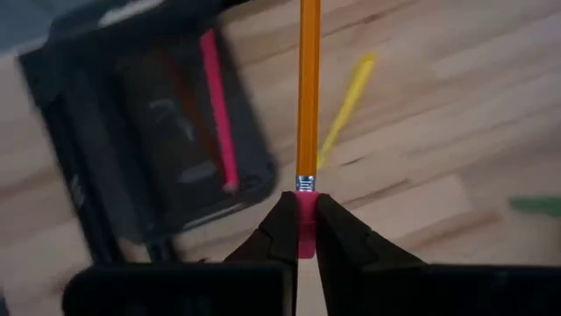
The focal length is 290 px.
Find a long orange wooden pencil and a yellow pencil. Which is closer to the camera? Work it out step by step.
Long orange wooden pencil: at (307, 88), depth ≈ 10.3 cm
Yellow pencil: at (348, 101), depth ≈ 29.7 cm
Comparison: 10.3 < 29.7
Closer: long orange wooden pencil
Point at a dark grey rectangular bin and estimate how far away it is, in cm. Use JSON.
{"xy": [159, 132], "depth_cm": 30.0}
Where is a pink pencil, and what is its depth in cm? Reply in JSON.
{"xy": [216, 105], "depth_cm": 29.9}
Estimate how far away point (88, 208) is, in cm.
28.5
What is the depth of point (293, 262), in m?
0.062
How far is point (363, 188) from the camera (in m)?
0.302
